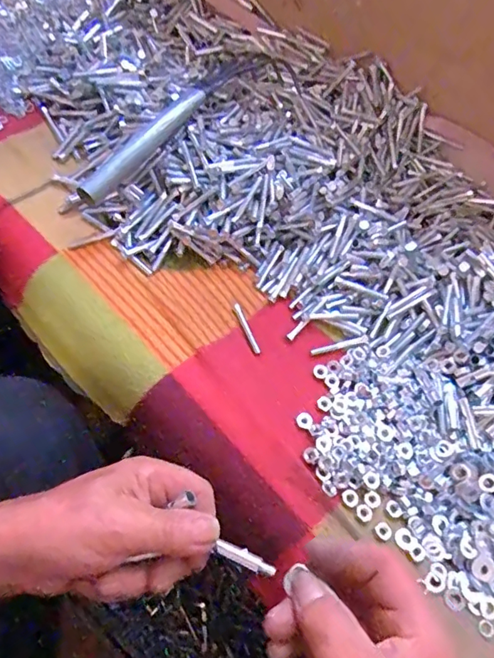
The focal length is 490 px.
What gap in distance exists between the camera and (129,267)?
1.619 ft

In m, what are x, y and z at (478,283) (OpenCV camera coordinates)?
(0.227, -0.044, 0.480)

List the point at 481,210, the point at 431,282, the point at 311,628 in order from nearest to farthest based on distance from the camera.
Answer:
the point at 311,628
the point at 431,282
the point at 481,210

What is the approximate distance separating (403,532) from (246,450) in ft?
0.48

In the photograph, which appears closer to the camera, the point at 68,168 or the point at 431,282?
the point at 431,282

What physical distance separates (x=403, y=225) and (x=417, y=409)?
0.683 ft

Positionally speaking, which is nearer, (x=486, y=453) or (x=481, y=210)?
(x=486, y=453)

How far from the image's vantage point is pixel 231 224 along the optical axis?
1.676 feet

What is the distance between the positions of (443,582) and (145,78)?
1.973 feet

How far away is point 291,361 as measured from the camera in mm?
479

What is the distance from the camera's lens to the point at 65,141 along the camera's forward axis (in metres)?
0.57

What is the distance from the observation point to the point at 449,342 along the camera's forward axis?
0.46 meters

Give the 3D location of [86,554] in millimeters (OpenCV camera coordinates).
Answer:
(-94, 131, 286)

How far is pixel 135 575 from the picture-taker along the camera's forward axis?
30.4cm

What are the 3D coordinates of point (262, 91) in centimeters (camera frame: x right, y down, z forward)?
(2.0, -30.6, 63.1)

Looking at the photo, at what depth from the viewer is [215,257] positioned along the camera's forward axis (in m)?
0.51

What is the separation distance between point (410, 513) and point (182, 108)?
46.0 centimetres

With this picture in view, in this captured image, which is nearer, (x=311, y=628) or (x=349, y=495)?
(x=311, y=628)

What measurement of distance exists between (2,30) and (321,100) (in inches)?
16.43

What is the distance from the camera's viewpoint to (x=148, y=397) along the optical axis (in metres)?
0.44

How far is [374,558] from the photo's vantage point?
0.28m

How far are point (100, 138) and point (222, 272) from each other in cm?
22.5

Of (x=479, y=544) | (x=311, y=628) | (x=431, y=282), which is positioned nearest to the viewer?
(x=311, y=628)
